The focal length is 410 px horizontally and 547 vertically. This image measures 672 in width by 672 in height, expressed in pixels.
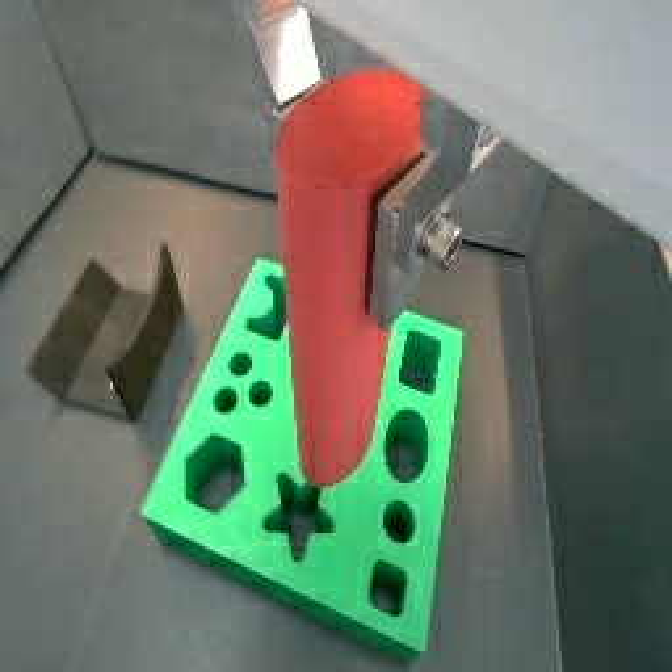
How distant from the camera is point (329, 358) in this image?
0.166 metres

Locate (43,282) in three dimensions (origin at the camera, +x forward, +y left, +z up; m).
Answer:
(0.492, 0.346, 0.049)

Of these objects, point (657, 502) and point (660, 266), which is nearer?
point (657, 502)

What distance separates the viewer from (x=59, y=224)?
21.17 inches

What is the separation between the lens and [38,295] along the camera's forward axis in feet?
1.583

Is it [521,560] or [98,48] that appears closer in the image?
[521,560]

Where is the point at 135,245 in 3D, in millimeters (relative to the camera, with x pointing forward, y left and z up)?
(526, 249, 88)

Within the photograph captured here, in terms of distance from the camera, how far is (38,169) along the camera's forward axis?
1.774 feet

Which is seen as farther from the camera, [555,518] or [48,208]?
[48,208]

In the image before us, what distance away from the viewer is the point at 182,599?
340 mm

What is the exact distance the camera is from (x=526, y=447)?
41.8cm

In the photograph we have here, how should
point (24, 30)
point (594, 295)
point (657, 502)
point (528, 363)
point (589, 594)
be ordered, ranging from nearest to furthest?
point (657, 502) < point (589, 594) < point (594, 295) < point (528, 363) < point (24, 30)

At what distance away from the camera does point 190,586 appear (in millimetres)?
345

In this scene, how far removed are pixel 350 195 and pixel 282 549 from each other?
0.253 meters

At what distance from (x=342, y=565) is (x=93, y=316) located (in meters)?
0.340

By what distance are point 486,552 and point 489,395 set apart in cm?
12.9

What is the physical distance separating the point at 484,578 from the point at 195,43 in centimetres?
57.9

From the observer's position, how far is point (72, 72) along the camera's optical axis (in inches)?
22.59

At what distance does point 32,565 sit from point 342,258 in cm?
37.5

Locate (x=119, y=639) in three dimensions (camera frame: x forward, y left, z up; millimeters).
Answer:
(325, 167, -182)

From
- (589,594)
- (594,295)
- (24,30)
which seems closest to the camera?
(589,594)

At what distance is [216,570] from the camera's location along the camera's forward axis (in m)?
0.351

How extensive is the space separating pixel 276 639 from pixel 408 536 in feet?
0.409
